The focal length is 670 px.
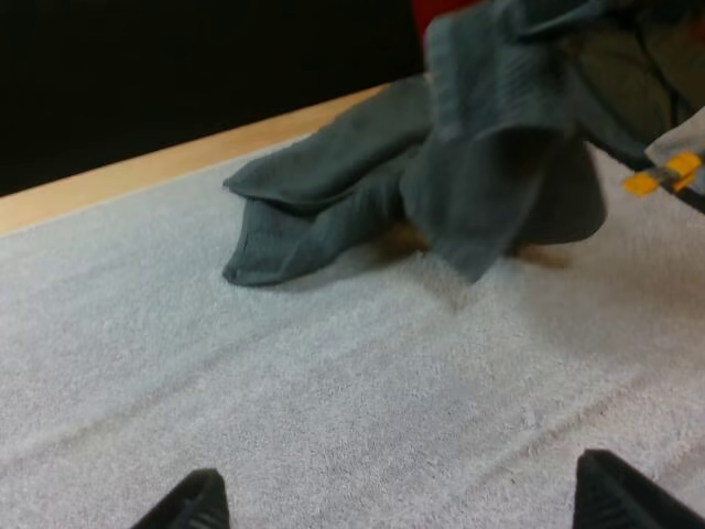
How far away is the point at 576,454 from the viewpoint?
43.6cm

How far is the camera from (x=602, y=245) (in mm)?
600

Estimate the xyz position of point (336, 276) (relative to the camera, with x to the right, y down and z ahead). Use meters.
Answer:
(-0.025, 0.000, 0.538)

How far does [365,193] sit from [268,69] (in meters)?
0.240

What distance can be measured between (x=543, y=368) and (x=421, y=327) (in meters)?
0.093

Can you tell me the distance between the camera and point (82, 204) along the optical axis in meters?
0.560

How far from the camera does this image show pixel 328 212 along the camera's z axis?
0.571m

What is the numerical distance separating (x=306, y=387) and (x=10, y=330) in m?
0.202

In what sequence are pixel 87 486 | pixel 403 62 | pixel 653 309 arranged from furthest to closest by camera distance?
pixel 403 62, pixel 653 309, pixel 87 486

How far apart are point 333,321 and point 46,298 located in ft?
0.666

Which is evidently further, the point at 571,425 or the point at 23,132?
the point at 23,132

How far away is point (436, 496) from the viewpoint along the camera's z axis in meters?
0.408

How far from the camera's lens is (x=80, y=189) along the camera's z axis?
22.70 inches

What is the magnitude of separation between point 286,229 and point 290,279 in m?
0.050

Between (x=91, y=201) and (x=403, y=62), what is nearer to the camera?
(x=91, y=201)

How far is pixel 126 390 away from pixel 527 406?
10.53 inches

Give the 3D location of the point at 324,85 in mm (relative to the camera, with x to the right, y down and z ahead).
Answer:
(-50, -222, 785)

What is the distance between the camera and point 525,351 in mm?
500

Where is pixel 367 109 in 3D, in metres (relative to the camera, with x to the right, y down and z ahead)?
(0.000, -0.159, 0.645)

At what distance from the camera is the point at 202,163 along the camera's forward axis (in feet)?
2.030

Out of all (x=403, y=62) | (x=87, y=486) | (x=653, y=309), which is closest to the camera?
(x=87, y=486)

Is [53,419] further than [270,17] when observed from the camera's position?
No

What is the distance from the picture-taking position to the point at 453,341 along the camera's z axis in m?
0.500
